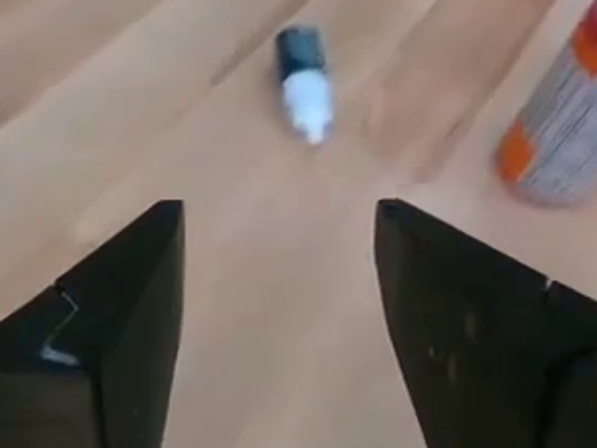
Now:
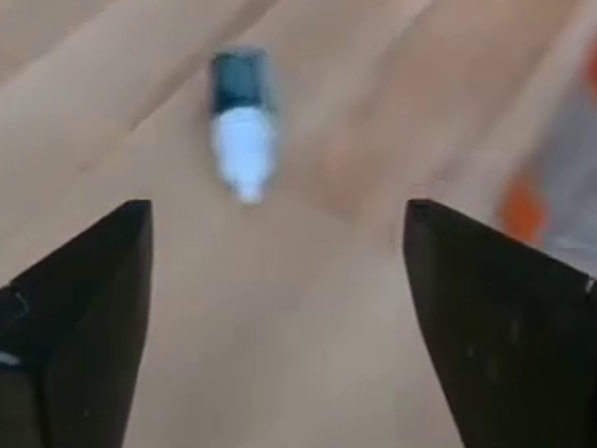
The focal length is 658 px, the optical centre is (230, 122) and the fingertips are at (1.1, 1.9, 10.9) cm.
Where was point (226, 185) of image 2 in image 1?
[296, 132]
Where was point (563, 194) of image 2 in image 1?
[548, 139]
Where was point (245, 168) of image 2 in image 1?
[310, 119]
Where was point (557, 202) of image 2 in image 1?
[543, 145]
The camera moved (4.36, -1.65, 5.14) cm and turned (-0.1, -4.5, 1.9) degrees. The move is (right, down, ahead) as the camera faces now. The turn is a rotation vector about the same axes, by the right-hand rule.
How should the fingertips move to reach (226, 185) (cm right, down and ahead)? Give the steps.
Same point in image 1: (296, 132)
Lens distortion: small
Without the rotation = (296, 132) rotated by (0.1, 4.5, -1.9) degrees = (349, 128)
Disparity in x = 349 - 226 = 123 px
Pixels from centre = 349 - 230 = 119 px
Depth = (focal length * move right - pixels from centre * move ahead) / disparity = (658 * 4.36 - 119 * 5.14) / 123 = (2868.88 - 611.66) / 123 = 2257.22 / 123 = 18.4 cm
Right of the camera = (x - centre x) * depth / focal length = (226 - 230) * 18.4 / 658 = -0.1 cm
Down from the camera = (y - centre y) * depth / focal length = (185 - 122) * 18.4 / 658 = 1.8 cm
Offset = (right, down, depth) - fingertips = (-0.1, 1.8, 18.4) - (1.1, 1.9, 10.9) = (-1.2, -0.1, 7.5) cm
Between the fingers? no
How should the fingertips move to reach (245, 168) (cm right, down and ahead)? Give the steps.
Same point in image 1: (310, 119)
Lens distortion: small
Without the rotation = (310, 119) rotated by (0.1, 4.5, -1.9) degrees = (363, 114)
Disparity in x = 363 - 245 = 118 px
Pixels from centre = 363 - 230 = 133 px
Depth = (focal length * move right - pixels from centre * move ahead) / disparity = (658 * 4.36 - 133 * 5.14) / 118 = (2868.88 - 683.62) / 118 = 2185.26 / 118 = 18.5 cm
Right of the camera = (x - centre x) * depth / focal length = (245 - 230) * 18.5 / 658 = 0.4 cm
Down from the camera = (y - centre y) * depth / focal length = (168 - 122) * 18.5 / 658 = 1.3 cm
Offset = (right, down, depth) - fingertips = (0.4, 1.3, 18.5) - (1.1, 1.9, 10.9) = (-0.7, -0.6, 7.6) cm
Between the fingers? no
